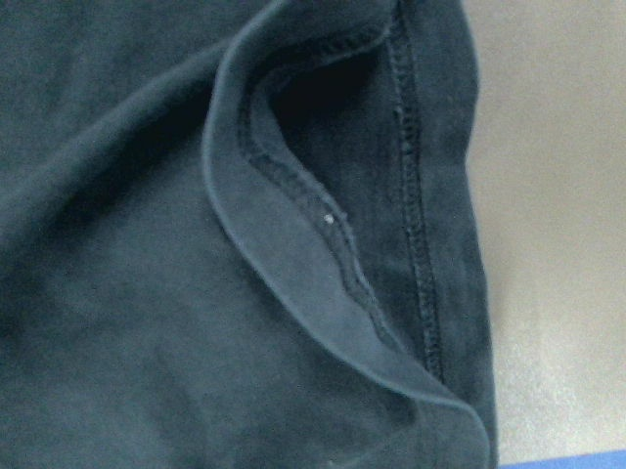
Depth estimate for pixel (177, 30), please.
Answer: Around 4.7 in.
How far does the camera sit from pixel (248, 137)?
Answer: Around 4.8 in.
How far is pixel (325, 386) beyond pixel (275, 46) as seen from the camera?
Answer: Around 1.6 in.
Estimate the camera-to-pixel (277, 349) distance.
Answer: Around 5.9 in.
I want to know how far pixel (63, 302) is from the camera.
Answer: Around 5.7 in.
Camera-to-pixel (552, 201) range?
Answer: Around 5.2 in.
